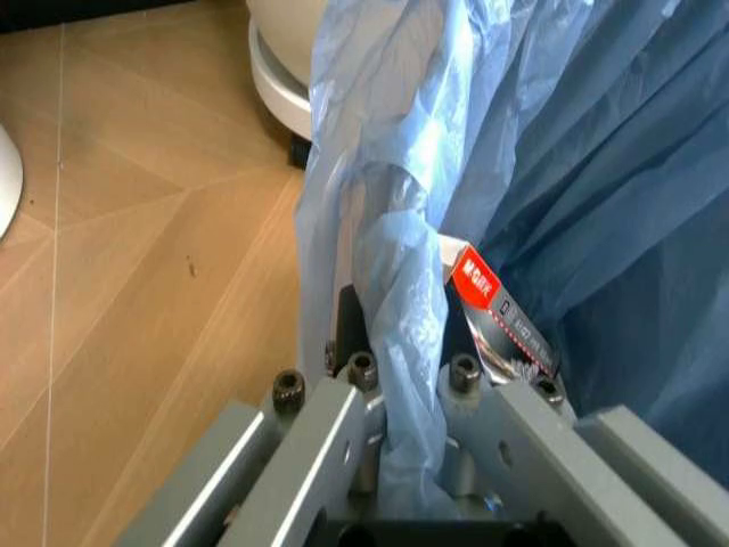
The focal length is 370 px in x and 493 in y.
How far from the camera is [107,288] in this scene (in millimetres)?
545

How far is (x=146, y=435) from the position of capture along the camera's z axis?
0.467 metres

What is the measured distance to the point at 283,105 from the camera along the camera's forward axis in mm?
605

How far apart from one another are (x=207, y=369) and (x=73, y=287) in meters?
0.232

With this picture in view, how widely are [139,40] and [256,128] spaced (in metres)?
0.336

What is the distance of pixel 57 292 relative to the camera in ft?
1.762

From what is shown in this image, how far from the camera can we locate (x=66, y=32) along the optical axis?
2.559 feet

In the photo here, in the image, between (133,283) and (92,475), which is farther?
(133,283)

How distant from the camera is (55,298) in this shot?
53.3 cm

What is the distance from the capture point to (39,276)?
0.546 m

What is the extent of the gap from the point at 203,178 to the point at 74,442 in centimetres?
34.9

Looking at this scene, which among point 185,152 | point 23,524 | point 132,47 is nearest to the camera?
point 23,524

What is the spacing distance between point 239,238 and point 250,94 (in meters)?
0.271

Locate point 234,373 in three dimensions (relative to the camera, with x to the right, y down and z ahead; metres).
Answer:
(-0.175, 0.100, 0.508)

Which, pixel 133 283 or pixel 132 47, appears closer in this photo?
pixel 133 283

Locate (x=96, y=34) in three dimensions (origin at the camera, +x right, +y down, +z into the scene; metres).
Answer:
(-0.567, -0.387, 0.785)

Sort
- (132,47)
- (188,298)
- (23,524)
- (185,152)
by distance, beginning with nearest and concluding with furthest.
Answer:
(23,524) → (188,298) → (185,152) → (132,47)

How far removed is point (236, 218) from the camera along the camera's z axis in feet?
2.014

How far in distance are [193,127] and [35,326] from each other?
34.7 cm

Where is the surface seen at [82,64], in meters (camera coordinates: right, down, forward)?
(-0.565, -0.322, 0.744)

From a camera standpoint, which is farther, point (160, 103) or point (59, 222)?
point (160, 103)

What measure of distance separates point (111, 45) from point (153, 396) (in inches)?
24.29

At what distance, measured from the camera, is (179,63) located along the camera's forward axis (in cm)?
76.7
